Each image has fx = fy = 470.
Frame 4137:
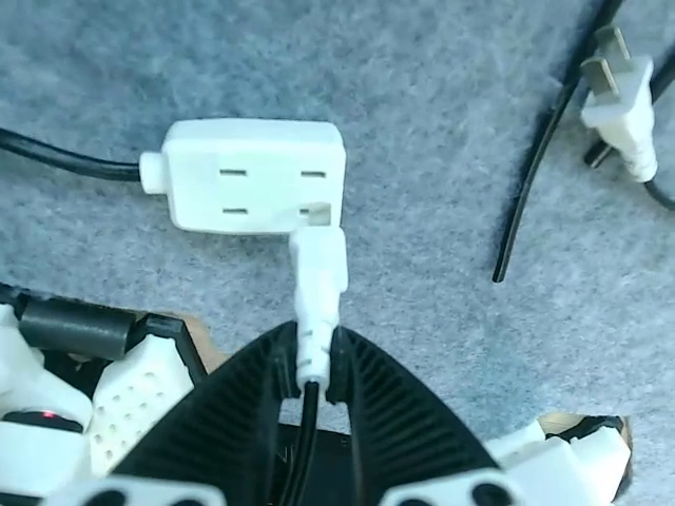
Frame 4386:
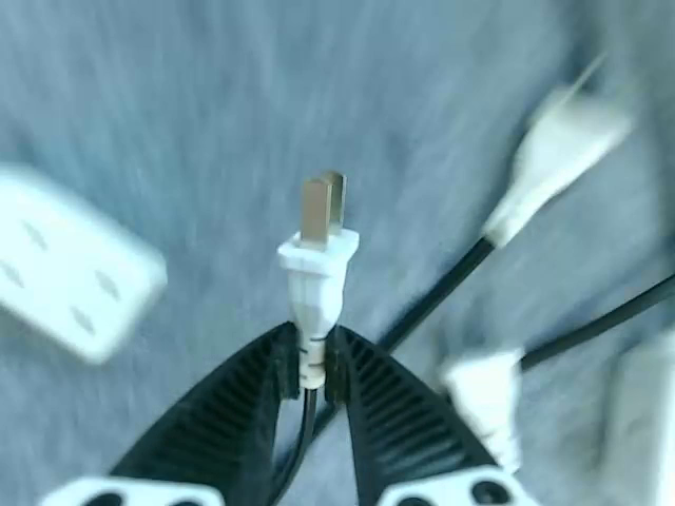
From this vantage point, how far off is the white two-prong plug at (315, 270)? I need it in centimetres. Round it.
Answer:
11
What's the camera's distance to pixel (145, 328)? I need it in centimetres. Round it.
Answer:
15
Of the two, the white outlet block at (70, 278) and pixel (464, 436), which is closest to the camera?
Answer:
pixel (464, 436)
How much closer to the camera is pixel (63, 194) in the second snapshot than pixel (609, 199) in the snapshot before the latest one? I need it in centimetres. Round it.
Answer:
3
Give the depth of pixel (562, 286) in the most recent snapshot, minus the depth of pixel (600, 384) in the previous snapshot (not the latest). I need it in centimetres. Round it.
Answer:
-7
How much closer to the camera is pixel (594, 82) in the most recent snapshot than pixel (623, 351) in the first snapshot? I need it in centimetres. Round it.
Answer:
7
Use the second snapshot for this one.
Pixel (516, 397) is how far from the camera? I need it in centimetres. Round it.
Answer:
16
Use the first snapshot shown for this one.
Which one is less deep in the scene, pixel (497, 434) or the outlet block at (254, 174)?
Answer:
outlet block at (254, 174)
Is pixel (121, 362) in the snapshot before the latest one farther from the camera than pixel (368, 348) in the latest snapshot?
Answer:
Yep.
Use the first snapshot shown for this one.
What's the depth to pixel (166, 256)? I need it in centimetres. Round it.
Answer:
16
